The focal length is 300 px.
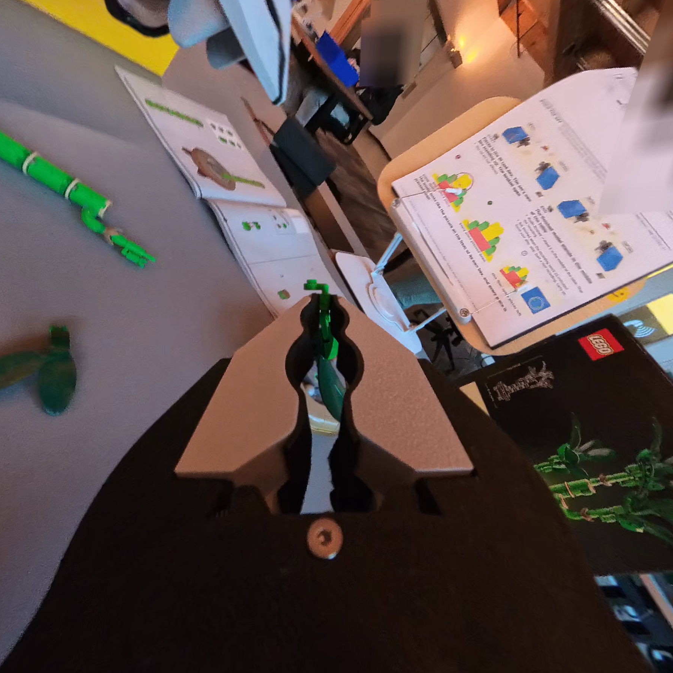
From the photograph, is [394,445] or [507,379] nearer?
[394,445]

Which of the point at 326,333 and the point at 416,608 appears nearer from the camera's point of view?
the point at 416,608

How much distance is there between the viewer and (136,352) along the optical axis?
0.699ft

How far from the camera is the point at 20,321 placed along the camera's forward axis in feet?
0.568

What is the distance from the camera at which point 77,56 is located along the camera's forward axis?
309mm

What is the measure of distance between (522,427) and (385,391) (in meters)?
0.296

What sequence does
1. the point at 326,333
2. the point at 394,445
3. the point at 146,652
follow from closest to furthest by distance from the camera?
the point at 146,652 → the point at 394,445 → the point at 326,333

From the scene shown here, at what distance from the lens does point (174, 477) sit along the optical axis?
6.4cm

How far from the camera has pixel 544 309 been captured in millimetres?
405

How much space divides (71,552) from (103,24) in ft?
1.749

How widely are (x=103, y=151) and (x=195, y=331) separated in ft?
0.646

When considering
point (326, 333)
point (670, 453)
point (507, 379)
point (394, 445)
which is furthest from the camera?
point (507, 379)

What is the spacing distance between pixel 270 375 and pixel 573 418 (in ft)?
1.038

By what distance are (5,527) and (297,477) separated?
0.560ft

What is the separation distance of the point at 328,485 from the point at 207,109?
0.561m

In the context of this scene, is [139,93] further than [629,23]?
No

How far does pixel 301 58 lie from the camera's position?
1923mm

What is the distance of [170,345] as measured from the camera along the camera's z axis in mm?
234

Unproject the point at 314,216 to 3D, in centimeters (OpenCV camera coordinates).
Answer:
(-4.1, -22.7, 56.2)

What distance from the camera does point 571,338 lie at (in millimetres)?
311

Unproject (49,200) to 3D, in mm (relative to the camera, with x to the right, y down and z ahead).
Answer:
(-213, -101, 217)

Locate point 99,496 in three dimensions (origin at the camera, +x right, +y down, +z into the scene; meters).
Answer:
(-0.047, 0.032, 0.060)

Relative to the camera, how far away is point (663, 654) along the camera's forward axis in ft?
5.346
